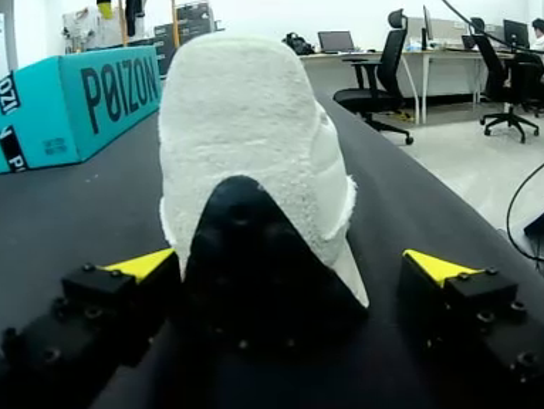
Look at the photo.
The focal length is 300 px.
Q1. Relative to the camera, is the spot at pixel (68, 47) farther off than the spot at pixel (468, 142)? Answer yes or no.
A1. yes

Q2. Is the spot at pixel (308, 156) or the spot at pixel (494, 3) the nearer one?
A2. spot at pixel (308, 156)

Q3. What distance is there between the spot at pixel (468, 142) and the spot at pixel (523, 127) (m)? Number only.
A3. 1.02

Q4. need distance the spot at pixel (68, 37) to the spot at pixel (308, 156)
Measure in m. Number only.
A4. 3.97

Q5. What distance is there between the spot at pixel (494, 3) and the spot at pixel (327, 48) (m)? Number only.
A5. 2.58

